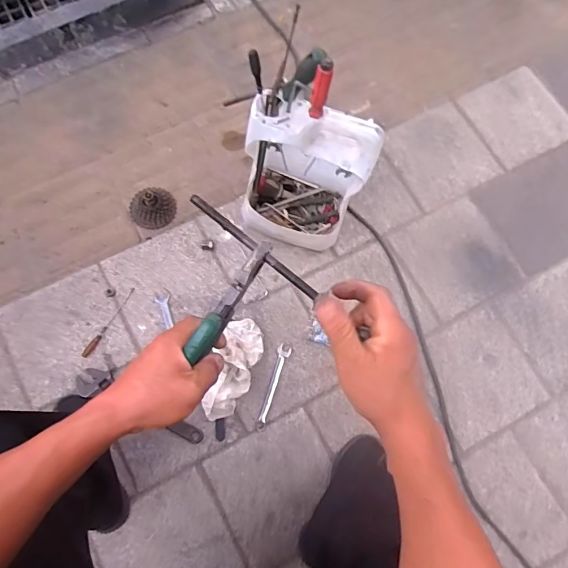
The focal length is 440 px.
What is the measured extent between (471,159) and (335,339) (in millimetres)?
965

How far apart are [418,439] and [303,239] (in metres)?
0.666

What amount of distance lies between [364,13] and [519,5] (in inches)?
17.45

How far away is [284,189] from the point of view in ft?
3.410

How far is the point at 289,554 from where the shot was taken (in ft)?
2.766

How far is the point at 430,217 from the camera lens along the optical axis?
1.112 metres

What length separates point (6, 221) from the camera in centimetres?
98.2

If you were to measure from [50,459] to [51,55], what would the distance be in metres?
1.130

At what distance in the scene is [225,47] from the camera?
1.157 metres

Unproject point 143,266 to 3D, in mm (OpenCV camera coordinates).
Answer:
(-325, -39, 989)

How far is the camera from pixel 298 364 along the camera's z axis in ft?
3.171

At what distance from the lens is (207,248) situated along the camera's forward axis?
1016mm

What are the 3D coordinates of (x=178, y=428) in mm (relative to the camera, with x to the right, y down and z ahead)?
(-221, 301, 879)

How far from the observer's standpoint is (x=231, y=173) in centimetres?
109.7

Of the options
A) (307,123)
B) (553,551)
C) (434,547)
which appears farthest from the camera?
(553,551)

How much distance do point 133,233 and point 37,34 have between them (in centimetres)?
57.6

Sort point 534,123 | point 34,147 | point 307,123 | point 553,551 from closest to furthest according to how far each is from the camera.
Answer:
point 307,123 → point 553,551 → point 34,147 → point 534,123

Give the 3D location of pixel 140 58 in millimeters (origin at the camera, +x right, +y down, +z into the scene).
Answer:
(-381, -591, 1161)

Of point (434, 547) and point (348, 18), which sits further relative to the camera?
point (348, 18)

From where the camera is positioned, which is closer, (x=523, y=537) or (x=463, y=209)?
(x=523, y=537)

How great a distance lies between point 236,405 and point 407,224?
1.943 ft

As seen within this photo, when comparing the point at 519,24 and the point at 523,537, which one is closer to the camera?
the point at 523,537

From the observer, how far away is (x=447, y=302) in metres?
1.052
